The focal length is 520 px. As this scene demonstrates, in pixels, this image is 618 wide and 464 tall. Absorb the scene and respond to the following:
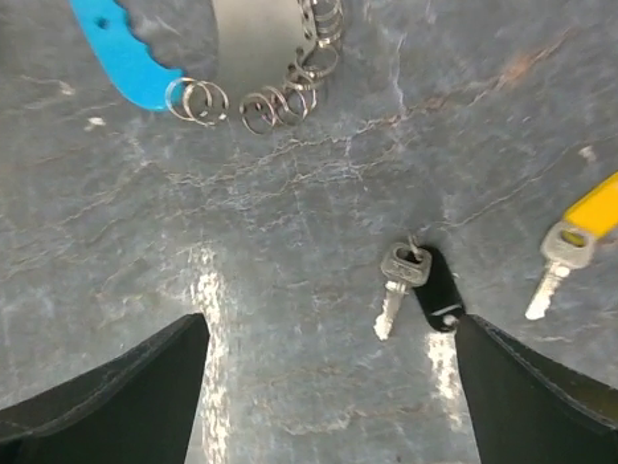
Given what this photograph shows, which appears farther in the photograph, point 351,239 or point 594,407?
point 351,239

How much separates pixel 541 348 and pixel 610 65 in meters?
0.150

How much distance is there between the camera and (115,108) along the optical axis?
0.297 m

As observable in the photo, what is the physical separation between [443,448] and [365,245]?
118 mm

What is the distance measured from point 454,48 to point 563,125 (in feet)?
0.226

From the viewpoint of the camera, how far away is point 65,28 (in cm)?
30.1

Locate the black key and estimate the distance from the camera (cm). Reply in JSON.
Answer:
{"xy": [426, 290], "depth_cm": 27.1}

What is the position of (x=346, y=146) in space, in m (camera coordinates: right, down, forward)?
(0.020, -0.045, 0.278)

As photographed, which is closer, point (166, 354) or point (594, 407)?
point (594, 407)

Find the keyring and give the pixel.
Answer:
(273, 0)

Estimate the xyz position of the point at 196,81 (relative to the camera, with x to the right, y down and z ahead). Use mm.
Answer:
(-61, -82, 290)

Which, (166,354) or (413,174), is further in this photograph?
(413,174)

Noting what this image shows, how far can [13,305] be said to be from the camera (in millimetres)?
307

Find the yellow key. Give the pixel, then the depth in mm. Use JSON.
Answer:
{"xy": [592, 219], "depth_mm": 258}

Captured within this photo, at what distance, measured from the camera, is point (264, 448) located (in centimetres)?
28.6

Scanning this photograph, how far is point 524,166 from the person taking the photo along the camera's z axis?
0.869ft

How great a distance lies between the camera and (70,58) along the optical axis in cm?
30.0

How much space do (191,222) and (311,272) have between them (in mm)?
73

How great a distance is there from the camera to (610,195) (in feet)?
0.839

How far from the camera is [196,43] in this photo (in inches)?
11.41
